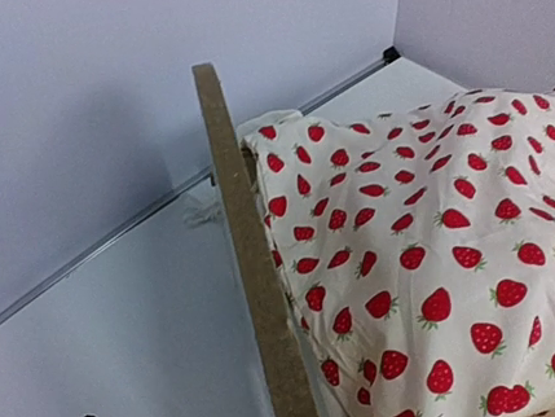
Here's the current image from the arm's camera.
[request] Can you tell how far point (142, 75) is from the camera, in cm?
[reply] 43.2 cm
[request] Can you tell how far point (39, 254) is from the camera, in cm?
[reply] 44.6 cm
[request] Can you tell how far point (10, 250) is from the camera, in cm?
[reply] 41.5 cm
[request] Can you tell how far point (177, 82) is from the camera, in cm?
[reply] 47.2 cm
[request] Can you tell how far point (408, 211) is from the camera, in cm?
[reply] 28.1 cm
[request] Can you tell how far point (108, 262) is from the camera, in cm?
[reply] 46.7 cm
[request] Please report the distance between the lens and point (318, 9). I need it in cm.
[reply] 57.2 cm
